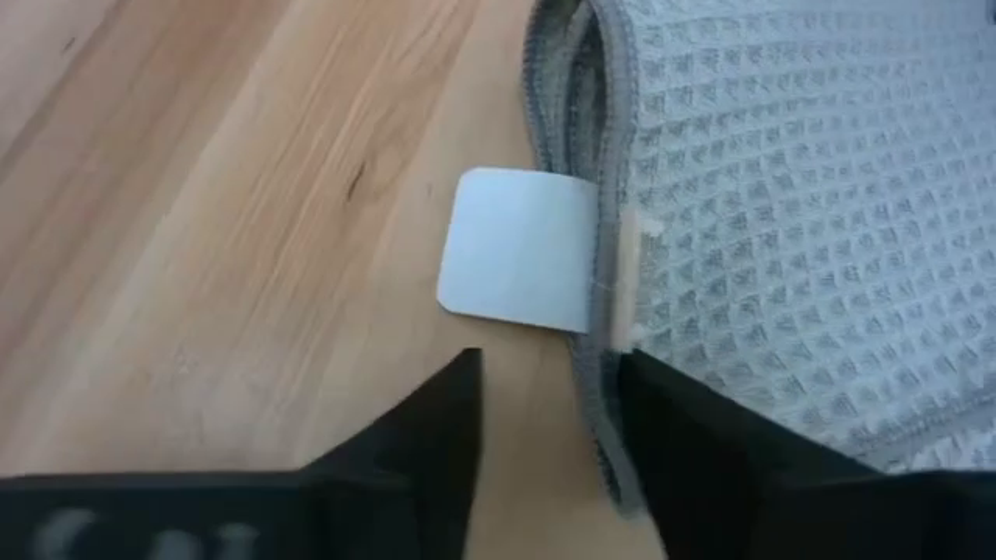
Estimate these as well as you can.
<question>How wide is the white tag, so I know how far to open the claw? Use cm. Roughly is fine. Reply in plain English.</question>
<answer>Side to side, the width of the white tag is about 3 cm.</answer>
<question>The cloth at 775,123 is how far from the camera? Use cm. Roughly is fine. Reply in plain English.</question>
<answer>The camera sees the cloth at 775,123 at a depth of 13 cm.</answer>
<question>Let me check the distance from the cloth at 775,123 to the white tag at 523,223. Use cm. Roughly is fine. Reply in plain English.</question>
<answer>The straight-line distance between the cloth at 775,123 and the white tag at 523,223 is 8 cm.</answer>
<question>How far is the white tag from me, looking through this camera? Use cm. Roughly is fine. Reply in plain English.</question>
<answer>The estimated depth of the white tag from the camera is 11 cm.</answer>
